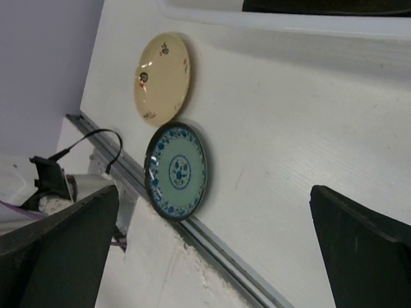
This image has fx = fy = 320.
closest to fingertips between the rail seen at (227,253) and the bin seen at (279,19) ... bin
approach-axis distance from fingertips to the loose cream plate seen at (164,77) (m) ... 0.35
side offset from the gripper to the loose cream plate seen at (164,77) (m) ... left 0.08
